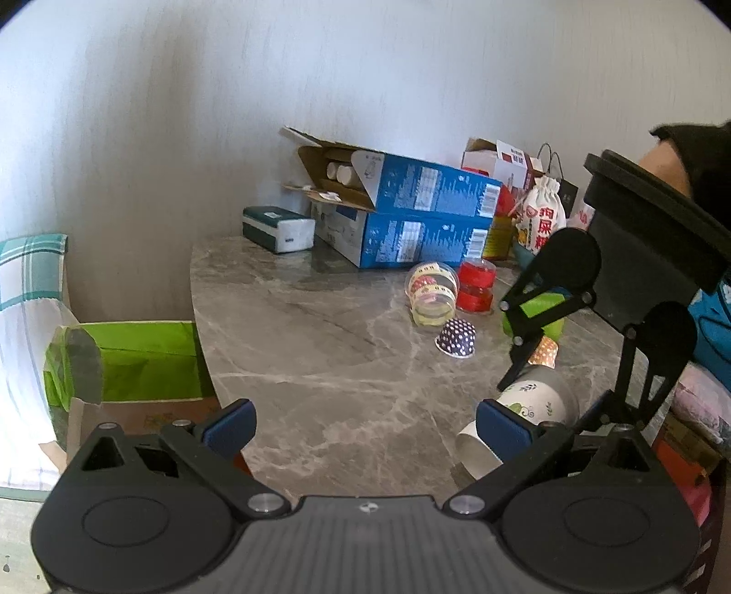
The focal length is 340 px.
**Looking at this photo, what's the depth of pixel (112,220) in inches? Digits only.**
20.4

**Looking at this photo, what's the depth of pixel (413,380) in inches? Digits only.**
13.3

**Looking at this photo, what's the depth of pixel (164,478) in inches? Digits only.**
2.4

**Looking at this photo, what's the depth of pixel (376,153) in inches? Digits only.**
19.0

**Looking at this photo, what's the depth of pixel (429,188) in inches? Digits only.**
22.2

